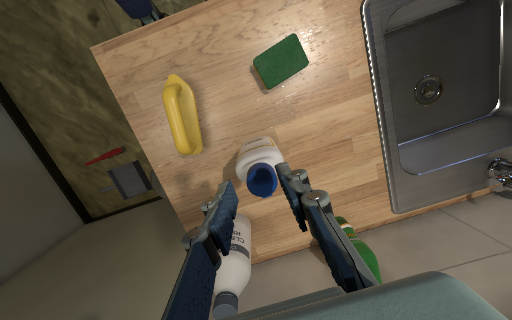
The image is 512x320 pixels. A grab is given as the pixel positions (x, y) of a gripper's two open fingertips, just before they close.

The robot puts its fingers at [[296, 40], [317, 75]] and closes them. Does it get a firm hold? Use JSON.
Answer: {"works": false, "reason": "finger_hits_object"}

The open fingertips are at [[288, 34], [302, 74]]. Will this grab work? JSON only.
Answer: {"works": true}

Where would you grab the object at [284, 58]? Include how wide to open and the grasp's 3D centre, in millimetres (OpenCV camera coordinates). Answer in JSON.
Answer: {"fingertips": [[268, 43], [289, 84]], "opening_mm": 87, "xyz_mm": [48, -196, 389]}

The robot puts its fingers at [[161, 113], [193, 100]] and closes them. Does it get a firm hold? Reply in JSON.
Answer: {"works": true}

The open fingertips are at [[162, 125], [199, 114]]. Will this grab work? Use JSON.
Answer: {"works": true}

